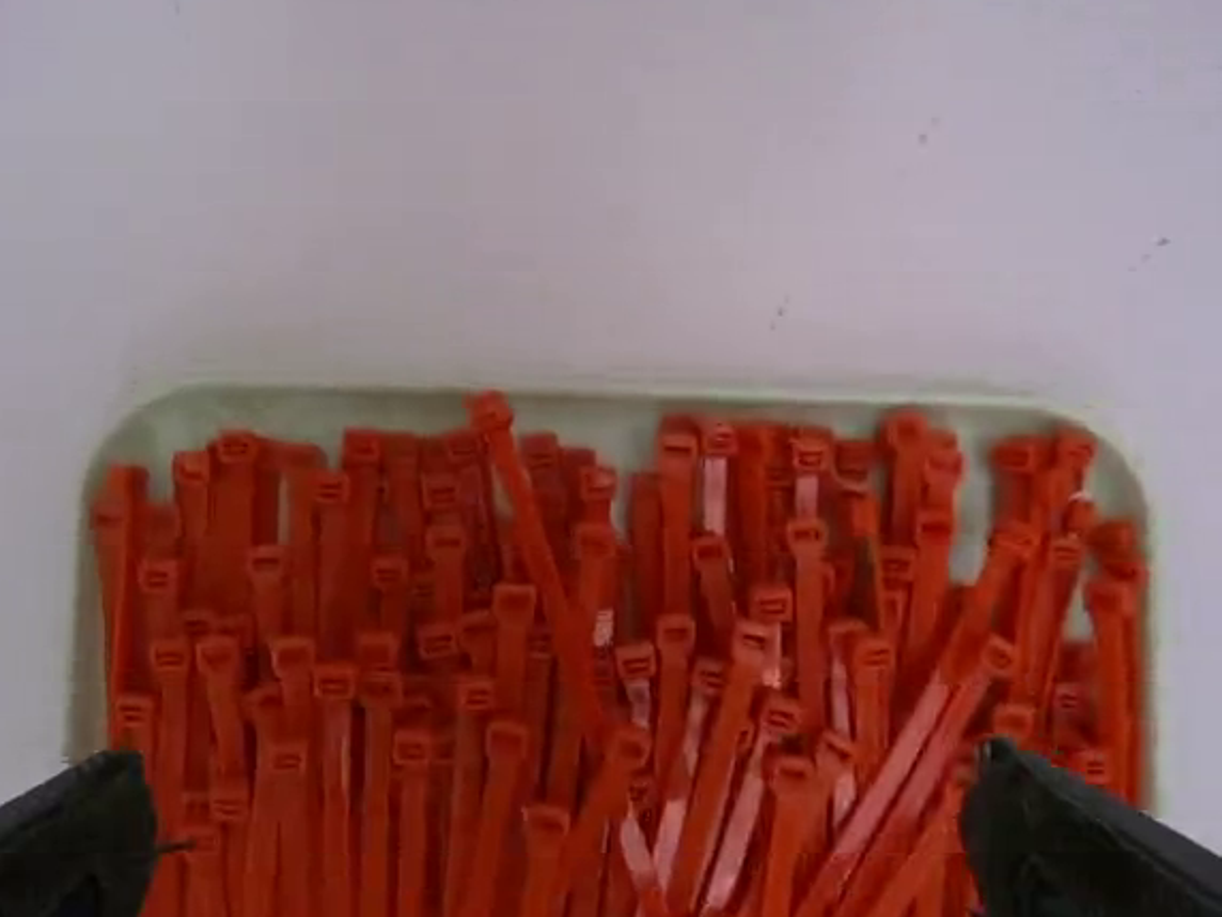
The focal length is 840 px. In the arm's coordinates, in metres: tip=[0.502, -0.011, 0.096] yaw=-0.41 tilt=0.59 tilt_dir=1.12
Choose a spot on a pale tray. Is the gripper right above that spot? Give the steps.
Pale tray: at (560, 400)
Going straight down, the gripper lands at: (551, 690)
Offset right in the picture ≈ 0.004 m
Offset up in the picture ≈ 0.069 m
Picture right, in the arm's axes = (cos(yaw), sin(yaw)) = (cos(-0.41), sin(-0.41)) = (0.917, -0.399)
Picture up, in the arm's axes = (-sin(yaw), cos(yaw)) = (0.399, 0.917)
Move = offset right · picture right + offset up · picture up = 0.004 · (0.917, -0.399) + 0.069 · (0.399, 0.917) = (0.031, 0.062) m
Target = tip + move = (0.502, -0.011) + (0.031, 0.062) = (0.533, 0.051) m
Distance to move = √(0.031² + 0.062²) = 0.069 m
Lined up (within 0.02 m)? 0.069 ≥ 0.02, so no
